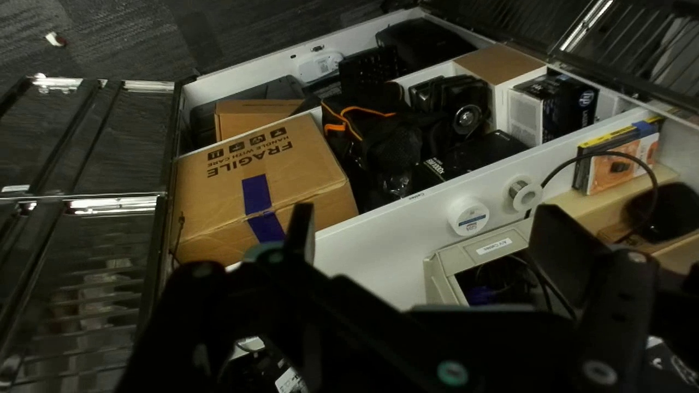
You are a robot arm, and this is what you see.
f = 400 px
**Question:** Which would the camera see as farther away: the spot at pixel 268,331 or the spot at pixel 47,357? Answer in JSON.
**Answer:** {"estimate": "spot at pixel 47,357"}

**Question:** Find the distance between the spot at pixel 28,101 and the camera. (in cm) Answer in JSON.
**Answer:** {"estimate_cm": 113.9}

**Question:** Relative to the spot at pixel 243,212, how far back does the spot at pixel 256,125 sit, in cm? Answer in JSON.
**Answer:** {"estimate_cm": 33.6}

